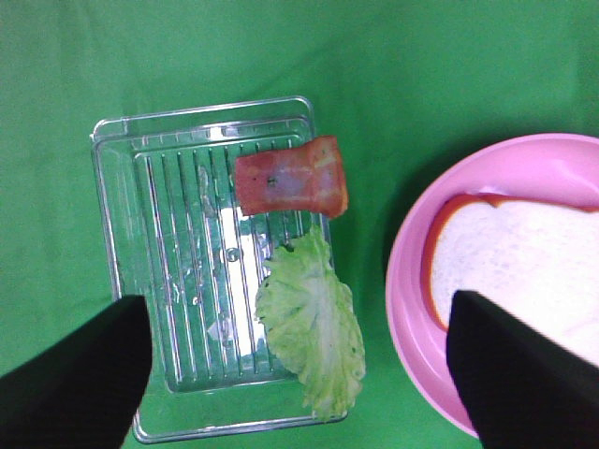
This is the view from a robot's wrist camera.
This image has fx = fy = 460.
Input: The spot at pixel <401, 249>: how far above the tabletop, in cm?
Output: 2.3
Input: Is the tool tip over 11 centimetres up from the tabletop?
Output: yes
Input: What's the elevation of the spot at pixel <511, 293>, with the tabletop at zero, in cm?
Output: 2.6
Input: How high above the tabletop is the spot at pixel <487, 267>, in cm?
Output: 2.5
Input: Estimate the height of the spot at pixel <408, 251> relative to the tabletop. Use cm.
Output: 1.7
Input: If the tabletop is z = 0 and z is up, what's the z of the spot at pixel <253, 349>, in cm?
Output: 0.0
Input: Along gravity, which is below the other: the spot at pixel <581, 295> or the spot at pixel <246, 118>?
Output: spot at pixel <246, 118>
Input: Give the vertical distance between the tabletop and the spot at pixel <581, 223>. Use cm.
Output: 2.8
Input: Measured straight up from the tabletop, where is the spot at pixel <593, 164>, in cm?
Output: 1.9
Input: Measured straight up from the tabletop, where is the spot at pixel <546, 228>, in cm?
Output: 2.7
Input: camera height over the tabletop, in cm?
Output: 32.4
